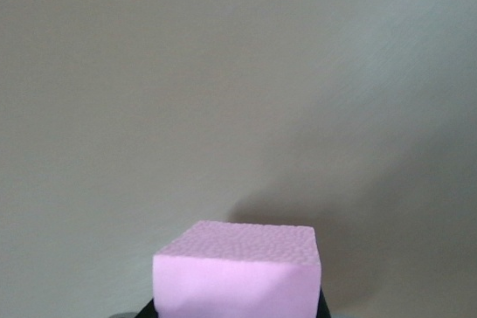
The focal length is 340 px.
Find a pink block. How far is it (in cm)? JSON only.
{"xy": [237, 285], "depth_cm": 11.3}
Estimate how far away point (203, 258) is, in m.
0.114
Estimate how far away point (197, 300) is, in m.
0.115
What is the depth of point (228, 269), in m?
0.113
